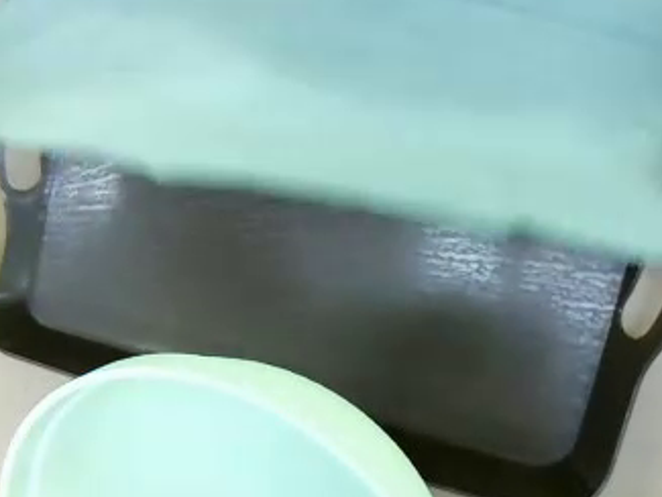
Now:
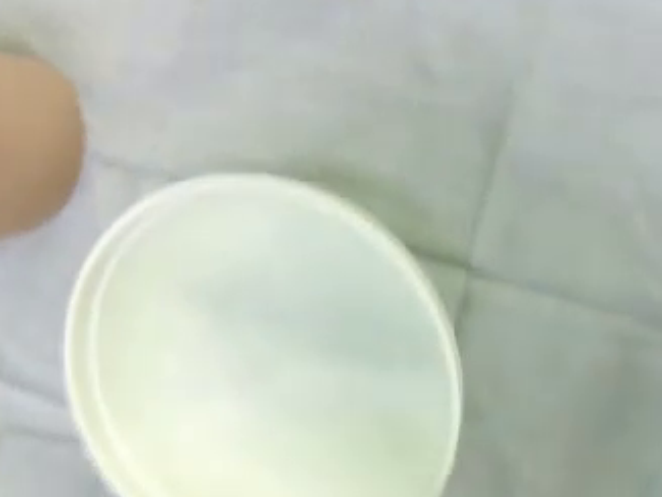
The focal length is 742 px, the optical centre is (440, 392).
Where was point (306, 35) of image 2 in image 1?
[406, 90]
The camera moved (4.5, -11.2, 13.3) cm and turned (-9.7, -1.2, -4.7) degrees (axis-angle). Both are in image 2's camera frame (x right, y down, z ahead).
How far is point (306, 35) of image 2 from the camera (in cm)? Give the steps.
Same point in image 1: (406, 90)
Lens distortion: too large to triangulate
Estimated depth ≈ 20.1 cm
